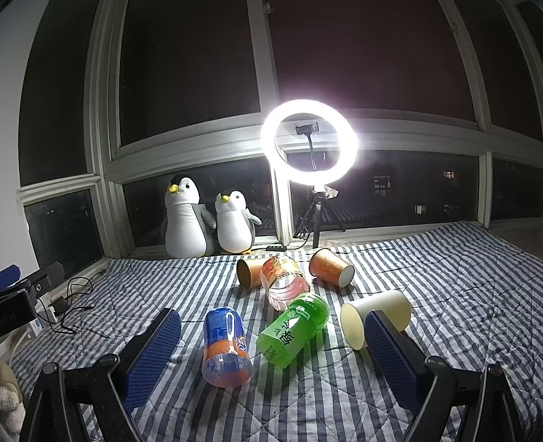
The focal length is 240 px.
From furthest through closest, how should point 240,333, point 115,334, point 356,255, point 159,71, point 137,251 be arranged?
point 137,251
point 159,71
point 356,255
point 115,334
point 240,333

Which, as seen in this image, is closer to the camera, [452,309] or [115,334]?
[452,309]

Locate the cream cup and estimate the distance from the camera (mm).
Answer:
[383,303], 308 mm

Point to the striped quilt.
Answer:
(463,285)

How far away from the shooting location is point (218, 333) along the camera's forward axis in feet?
0.970

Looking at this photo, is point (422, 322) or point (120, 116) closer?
point (422, 322)

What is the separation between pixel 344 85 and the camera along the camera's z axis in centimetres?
72.8

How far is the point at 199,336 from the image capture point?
0.379 meters

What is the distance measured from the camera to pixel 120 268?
73.1cm

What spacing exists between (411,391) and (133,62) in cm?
120.9

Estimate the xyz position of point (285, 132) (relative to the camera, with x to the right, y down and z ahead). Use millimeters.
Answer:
(43, -281, 723)

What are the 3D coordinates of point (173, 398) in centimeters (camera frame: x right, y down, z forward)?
(-13.6, 23.7, 23.7)

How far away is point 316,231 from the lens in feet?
2.410

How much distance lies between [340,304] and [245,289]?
22.4cm

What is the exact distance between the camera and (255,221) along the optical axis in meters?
0.791

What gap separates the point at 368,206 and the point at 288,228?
317mm

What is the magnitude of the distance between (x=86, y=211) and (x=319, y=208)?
926 mm

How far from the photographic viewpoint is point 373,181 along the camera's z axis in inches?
32.24

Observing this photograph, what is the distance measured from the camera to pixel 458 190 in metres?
0.783
